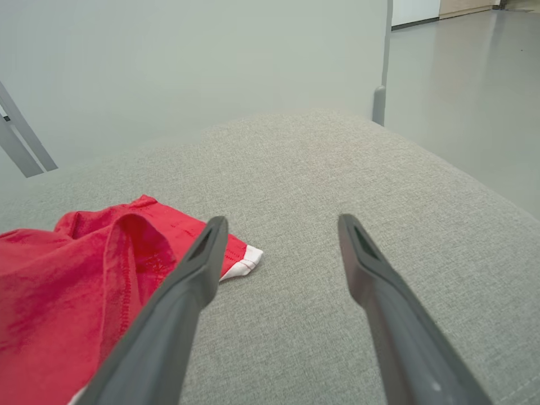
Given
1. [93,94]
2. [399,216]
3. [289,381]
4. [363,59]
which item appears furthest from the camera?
[363,59]

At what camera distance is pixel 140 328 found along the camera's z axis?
2.46 inches

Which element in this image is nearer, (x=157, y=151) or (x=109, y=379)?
(x=109, y=379)

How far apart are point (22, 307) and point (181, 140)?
12.32 inches

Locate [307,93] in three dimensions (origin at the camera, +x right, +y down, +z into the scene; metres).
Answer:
(0.111, -0.325, 0.819)

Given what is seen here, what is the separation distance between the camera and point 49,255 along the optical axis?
171mm

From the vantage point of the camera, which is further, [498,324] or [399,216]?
[399,216]

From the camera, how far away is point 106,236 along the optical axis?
7.30 inches

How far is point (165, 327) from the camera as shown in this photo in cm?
6.4

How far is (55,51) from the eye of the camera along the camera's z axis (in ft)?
1.879

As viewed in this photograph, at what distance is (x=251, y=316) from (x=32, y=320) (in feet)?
0.442

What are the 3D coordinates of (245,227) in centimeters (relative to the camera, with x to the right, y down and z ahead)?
(-2.2, 2.3, 25.1)

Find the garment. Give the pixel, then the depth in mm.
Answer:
(25, 292), 162 mm

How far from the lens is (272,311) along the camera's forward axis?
19.1 cm

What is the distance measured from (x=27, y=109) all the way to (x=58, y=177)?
382mm

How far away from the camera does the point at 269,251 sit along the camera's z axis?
22.8 cm

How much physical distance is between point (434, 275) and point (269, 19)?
0.712 metres

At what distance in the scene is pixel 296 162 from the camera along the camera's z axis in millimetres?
330
